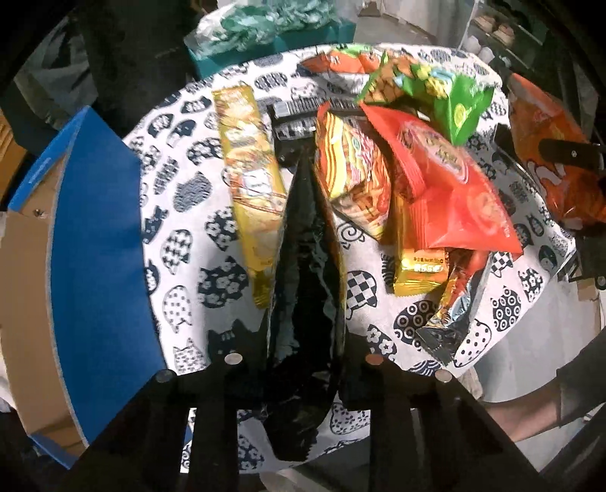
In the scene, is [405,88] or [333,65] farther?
[333,65]

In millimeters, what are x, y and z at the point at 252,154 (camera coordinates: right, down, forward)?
(-39, -80, 170)

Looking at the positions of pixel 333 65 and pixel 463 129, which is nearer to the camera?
pixel 463 129

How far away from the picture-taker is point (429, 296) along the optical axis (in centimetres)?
16.2

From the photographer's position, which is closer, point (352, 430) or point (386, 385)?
point (386, 385)

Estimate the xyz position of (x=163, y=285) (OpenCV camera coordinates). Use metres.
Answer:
(-0.123, 0.027, 0.180)

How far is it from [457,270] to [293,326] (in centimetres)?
13.5

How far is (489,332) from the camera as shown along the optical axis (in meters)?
0.135

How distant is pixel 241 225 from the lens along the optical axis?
0.153m

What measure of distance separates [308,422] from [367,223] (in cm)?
14.3

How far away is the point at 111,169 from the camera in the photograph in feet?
0.507

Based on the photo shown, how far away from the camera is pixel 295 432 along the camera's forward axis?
0.071m

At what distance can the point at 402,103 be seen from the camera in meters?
0.169

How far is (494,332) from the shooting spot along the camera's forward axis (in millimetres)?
133

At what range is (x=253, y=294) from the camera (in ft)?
0.498

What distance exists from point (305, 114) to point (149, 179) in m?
0.177

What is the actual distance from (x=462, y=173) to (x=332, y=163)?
0.287 ft

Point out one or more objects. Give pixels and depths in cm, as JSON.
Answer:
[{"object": "long yellow packet", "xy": [250, 170], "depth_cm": 16.5}, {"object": "green bag", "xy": [436, 91], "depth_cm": 12.9}, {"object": "red bag", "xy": [451, 178], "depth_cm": 11.4}, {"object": "striped orange bag", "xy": [352, 170], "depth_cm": 13.8}, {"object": "cat-print tablecloth", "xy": [182, 212], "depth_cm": 18.3}, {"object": "small gold packet", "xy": [417, 265], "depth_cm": 14.8}]
